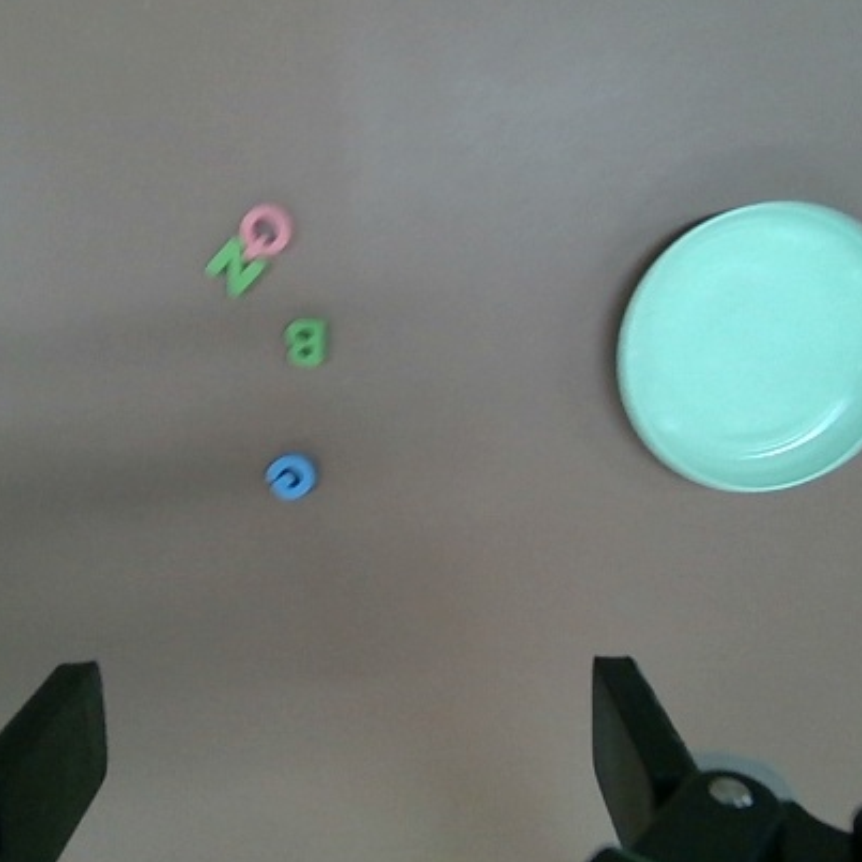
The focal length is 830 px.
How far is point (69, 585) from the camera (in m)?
0.606
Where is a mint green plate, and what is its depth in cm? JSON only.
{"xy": [766, 349], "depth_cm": 57.8}
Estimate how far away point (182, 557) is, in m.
0.604
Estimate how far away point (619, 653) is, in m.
0.624
